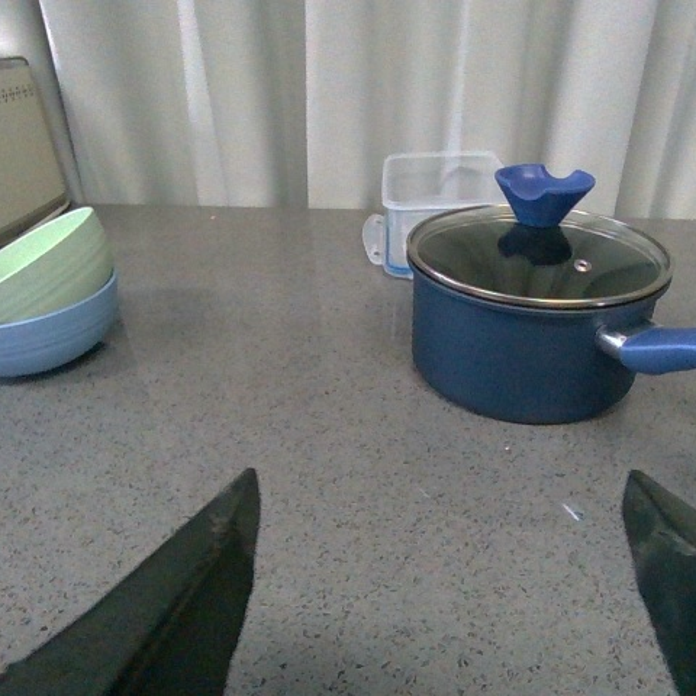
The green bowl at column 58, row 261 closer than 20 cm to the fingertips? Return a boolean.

false

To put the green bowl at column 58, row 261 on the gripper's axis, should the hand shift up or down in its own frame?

It's down in the gripper's frame.

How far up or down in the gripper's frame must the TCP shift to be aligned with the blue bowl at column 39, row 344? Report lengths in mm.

Move 112 mm down.

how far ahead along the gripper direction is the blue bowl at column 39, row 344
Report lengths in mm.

Roughly 252 mm ahead of the tips.

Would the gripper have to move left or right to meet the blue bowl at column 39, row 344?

My answer: left.

